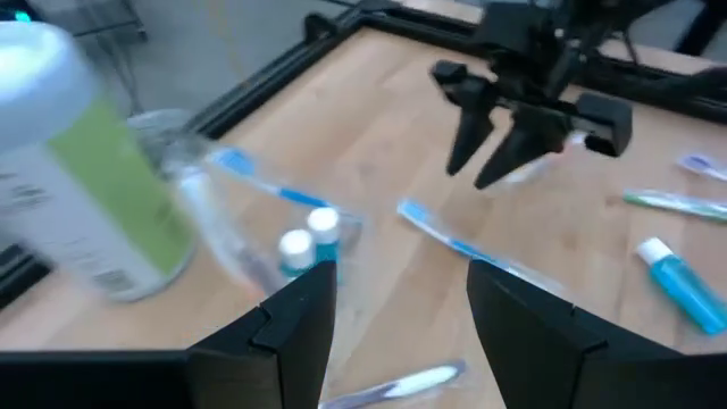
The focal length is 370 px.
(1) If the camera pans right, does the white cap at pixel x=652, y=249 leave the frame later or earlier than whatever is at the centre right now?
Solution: later
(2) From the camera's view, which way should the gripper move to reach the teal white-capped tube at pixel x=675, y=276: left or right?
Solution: right
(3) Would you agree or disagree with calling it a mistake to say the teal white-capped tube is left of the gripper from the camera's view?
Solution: agree
